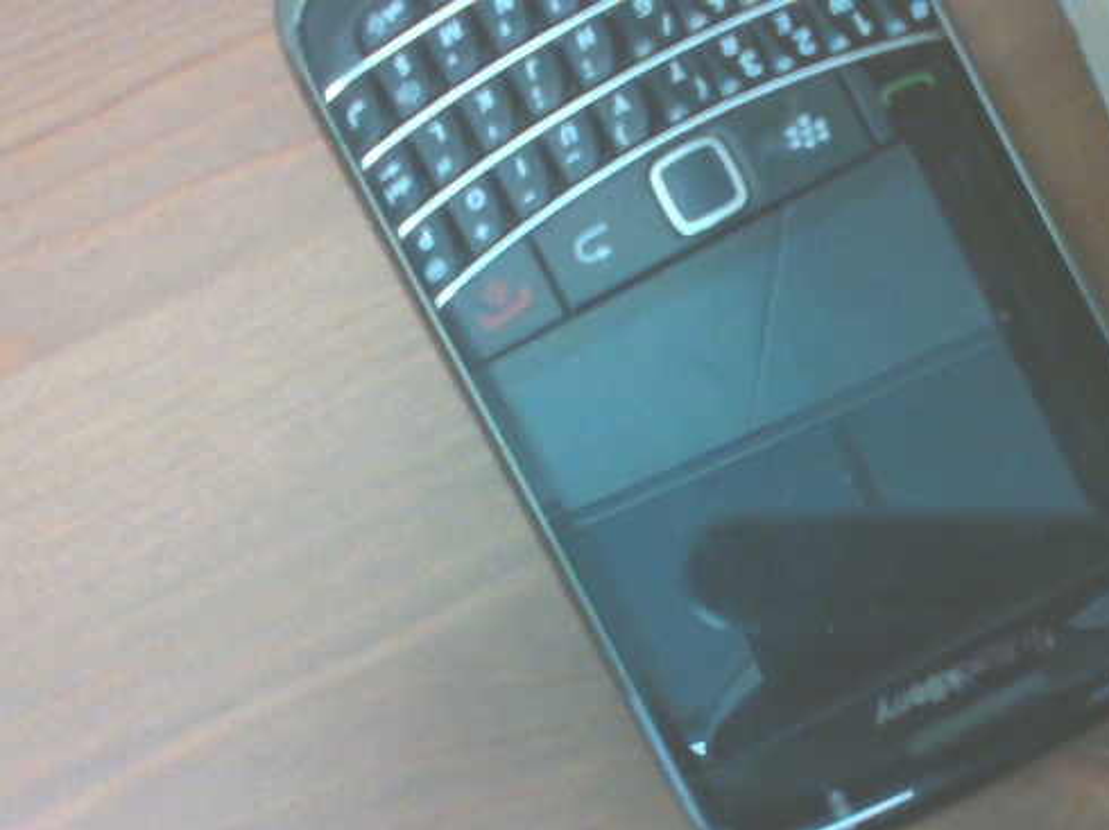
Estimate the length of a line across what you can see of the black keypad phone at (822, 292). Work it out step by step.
Real span ≈ 5.8 cm
Edges: (502, 457), (1031, 185)
Span in the image = √((1031 - 502)² + (457 - 185)²) = 595 px
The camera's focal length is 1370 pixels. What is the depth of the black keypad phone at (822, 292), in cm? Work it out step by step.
Distance = focal length × real span / span in the image = 1370 × 5.8 / 595 = 13.4 cm
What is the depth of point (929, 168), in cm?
13.3
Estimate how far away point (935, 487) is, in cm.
13.2
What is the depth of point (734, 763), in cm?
13.2
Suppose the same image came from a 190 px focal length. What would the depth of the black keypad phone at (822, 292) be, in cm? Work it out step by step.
Distance = focal length × real span / span in the image = 190 × 5.8 / 595 = 1.9 cm
